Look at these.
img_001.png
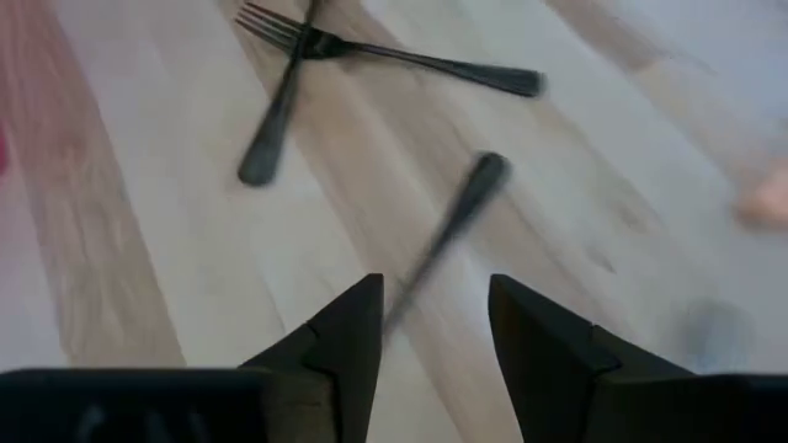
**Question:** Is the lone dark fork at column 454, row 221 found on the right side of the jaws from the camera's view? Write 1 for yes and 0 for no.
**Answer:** 1

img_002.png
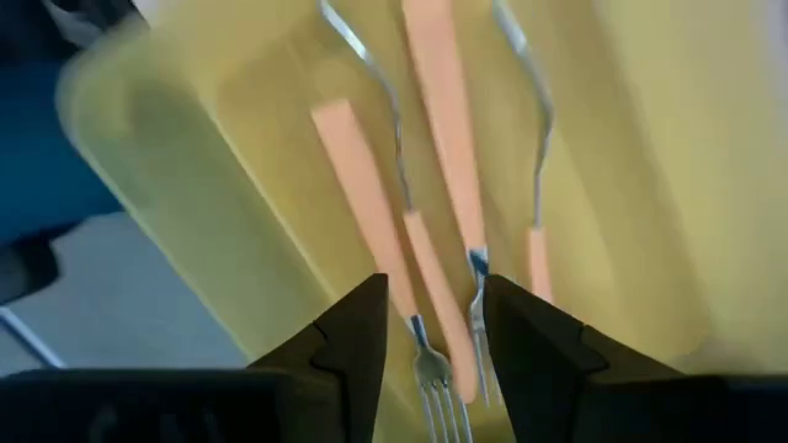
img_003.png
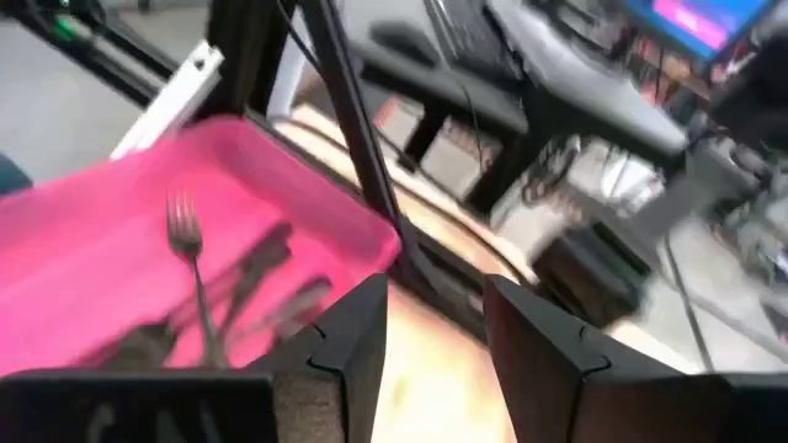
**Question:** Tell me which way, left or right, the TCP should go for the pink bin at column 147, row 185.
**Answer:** Left.

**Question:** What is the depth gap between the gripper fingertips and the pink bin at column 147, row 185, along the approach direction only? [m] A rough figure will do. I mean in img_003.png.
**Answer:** About 0.19 metres along the axis.

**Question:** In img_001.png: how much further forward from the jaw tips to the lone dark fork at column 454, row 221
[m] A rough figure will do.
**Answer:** Roughly 0.09 metres.

